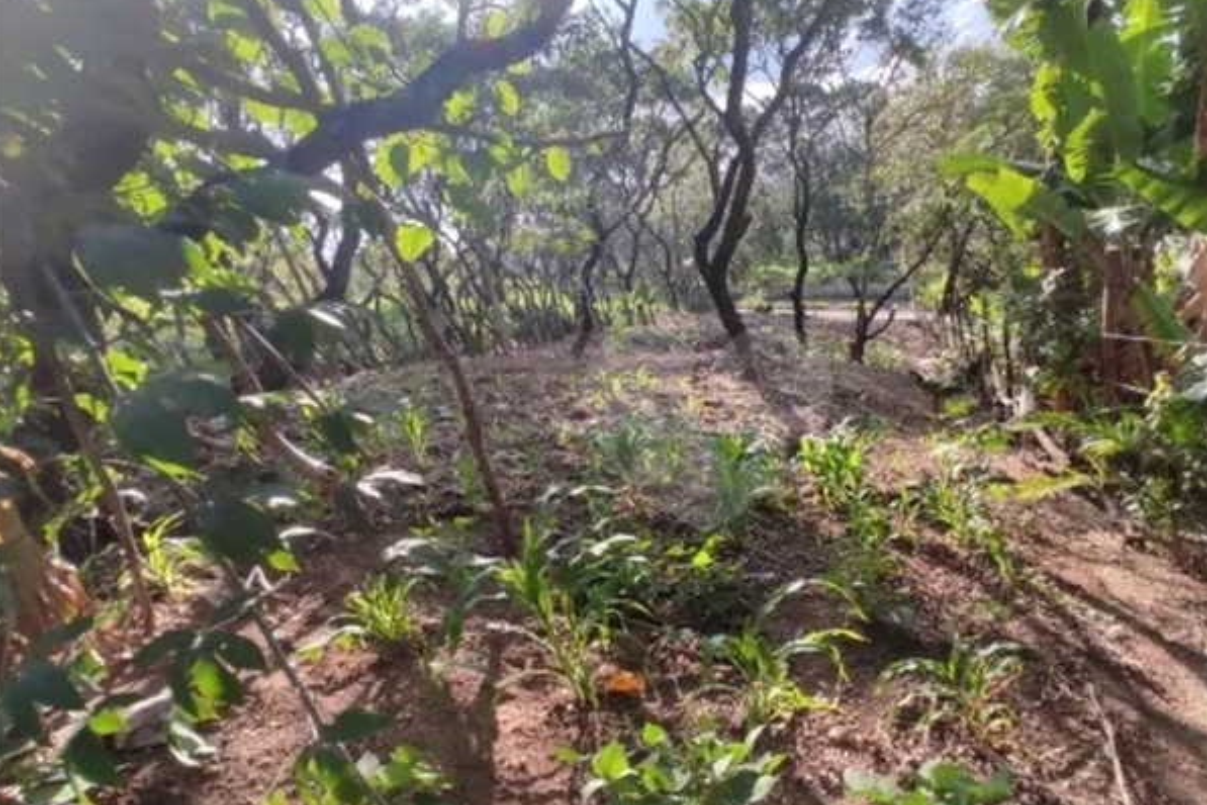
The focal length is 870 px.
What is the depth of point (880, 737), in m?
2.189
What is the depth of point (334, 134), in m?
1.889
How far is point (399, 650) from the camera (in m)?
2.368
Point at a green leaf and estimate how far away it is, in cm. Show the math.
Pixel: (1117, 92)
Opposite edges: (1100, 27), (1133, 160)
Span in the image = √((1133 - 1100)² + (160 - 27)²) = 137 px
Actual span ≈ 59.2 cm
Depth = focal length × actual span / span in the image = 870 × 59.2 / 137 = 375.9 cm
